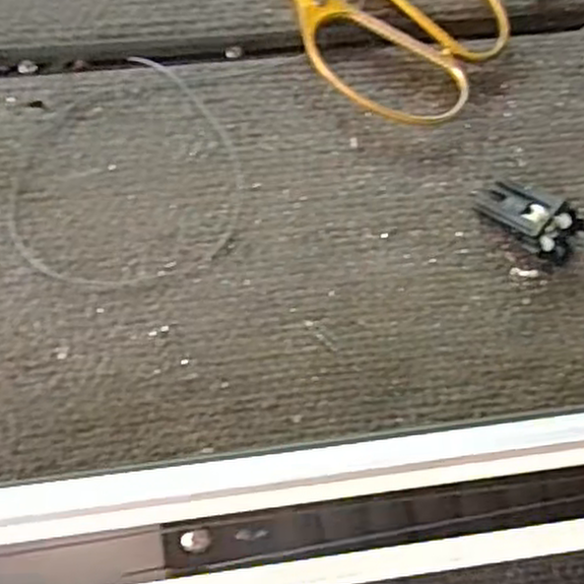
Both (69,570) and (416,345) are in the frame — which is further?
(416,345)

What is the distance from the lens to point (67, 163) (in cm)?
33.1

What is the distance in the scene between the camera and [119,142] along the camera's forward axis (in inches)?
13.09

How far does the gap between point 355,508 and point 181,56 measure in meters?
0.21

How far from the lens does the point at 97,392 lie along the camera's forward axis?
0.32 meters

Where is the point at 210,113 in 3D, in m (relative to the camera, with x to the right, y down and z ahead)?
(-0.036, -0.080, 0.336)

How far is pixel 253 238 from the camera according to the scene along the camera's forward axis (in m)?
0.33

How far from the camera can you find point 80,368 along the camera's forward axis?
32.3cm

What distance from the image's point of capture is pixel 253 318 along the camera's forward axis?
329mm

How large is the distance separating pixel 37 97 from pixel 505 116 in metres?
0.21

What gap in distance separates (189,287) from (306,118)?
0.303 feet

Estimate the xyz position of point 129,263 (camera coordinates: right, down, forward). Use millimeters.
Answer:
(-70, -12, 328)

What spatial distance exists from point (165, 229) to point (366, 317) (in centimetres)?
9.6

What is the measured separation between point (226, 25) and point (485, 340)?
0.604ft

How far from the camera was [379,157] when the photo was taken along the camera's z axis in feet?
1.11

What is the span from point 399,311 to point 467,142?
8.5cm

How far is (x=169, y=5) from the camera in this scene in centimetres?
33.7

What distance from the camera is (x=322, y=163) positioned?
33.7cm

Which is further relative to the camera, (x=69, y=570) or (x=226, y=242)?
(x=226, y=242)

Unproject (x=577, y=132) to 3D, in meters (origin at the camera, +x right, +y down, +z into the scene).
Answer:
(0.134, -0.075, 0.346)

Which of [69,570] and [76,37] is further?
[76,37]
